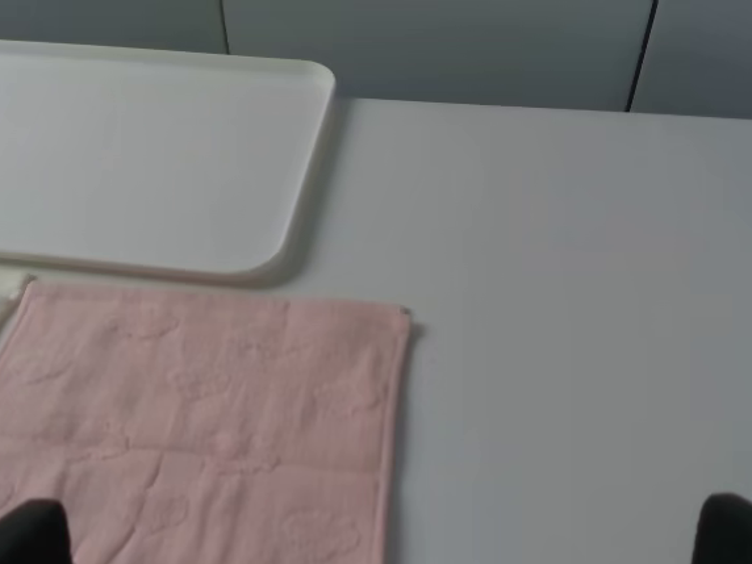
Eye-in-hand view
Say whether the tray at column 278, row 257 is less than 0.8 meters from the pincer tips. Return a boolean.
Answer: True
